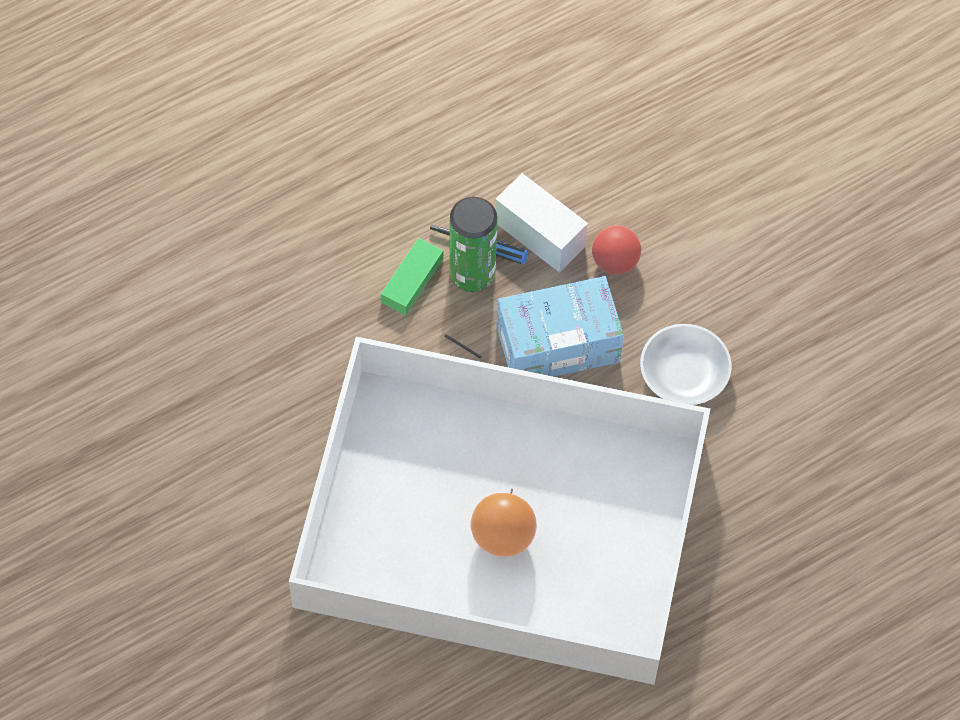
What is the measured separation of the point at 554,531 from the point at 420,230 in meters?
0.411

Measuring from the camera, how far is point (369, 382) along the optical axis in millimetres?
2982

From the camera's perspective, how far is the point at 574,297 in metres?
2.961

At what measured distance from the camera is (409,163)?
3.117 metres

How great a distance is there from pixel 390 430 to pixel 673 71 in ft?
1.925

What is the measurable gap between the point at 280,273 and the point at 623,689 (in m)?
0.635

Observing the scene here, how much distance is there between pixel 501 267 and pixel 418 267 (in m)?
0.099

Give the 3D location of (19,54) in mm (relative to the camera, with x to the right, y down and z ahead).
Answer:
(-555, -369, 3179)

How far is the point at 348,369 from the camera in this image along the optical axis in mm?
2909

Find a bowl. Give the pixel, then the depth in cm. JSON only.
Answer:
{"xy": [686, 364], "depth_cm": 299.6}

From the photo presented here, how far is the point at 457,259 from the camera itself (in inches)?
117.34

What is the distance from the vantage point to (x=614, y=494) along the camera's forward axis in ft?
9.590

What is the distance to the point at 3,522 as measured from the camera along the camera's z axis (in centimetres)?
290.2

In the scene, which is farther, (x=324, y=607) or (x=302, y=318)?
(x=302, y=318)

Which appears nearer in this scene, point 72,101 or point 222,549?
point 222,549

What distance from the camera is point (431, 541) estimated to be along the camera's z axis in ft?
9.497

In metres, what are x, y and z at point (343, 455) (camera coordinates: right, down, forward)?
(-0.152, 0.107, 2.941)

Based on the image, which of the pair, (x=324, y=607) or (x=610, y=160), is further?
(x=610, y=160)
